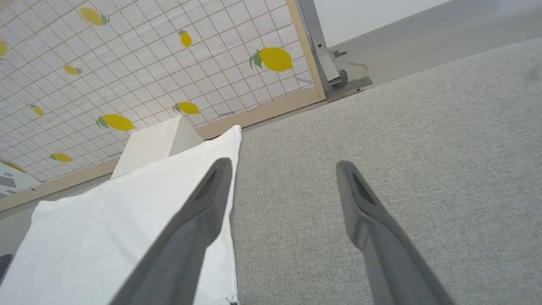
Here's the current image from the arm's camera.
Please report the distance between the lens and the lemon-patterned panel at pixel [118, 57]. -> around 750 millimeters
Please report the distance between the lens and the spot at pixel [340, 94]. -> around 843 millimeters
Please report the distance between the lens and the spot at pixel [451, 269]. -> around 165 millimeters
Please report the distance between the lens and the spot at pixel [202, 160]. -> around 343 millimeters
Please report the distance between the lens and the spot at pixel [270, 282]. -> around 201 millimeters
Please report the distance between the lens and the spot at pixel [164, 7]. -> around 651 millimeters
